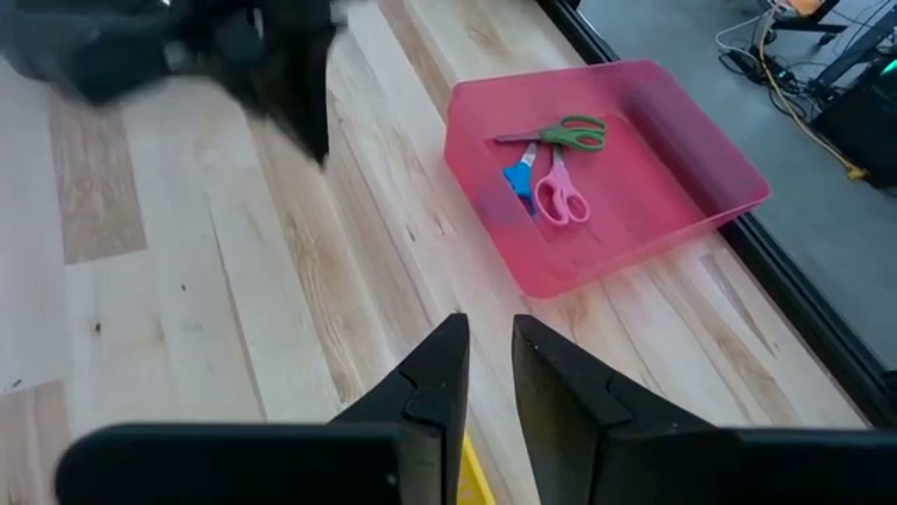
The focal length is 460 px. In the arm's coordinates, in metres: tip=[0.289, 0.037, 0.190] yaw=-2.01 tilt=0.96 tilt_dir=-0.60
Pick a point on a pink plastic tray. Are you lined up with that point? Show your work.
Pink plastic tray: at (702, 167)
Spot straight below the gripper: (388, 466)
Gap right in the image ≈ 0.294 m
Gap up in the image ≈ 0.284 m
Image right, in the arm's axes = (cos(yaw), sin(yaw)) = (cos(-2.01), sin(-2.01)) = (-0.425, -0.905)
Image up, in the arm's axes = (-sin(yaw), cos(yaw)) = (0.905, -0.425)
Move = gap right × image right + gap up × image up = 0.294 × (-0.425, -0.905) + 0.284 × (0.905, -0.425) = (0.132, -0.387) m
New position = tip + move = (0.289, 0.037) + (0.132, -0.387) = (0.421, -0.350) m
Distance to move = √(0.132² + (-0.387)²) = 0.409 m
Lined up (within 0.02 m)? 0.409 ≥ 0.02, so no
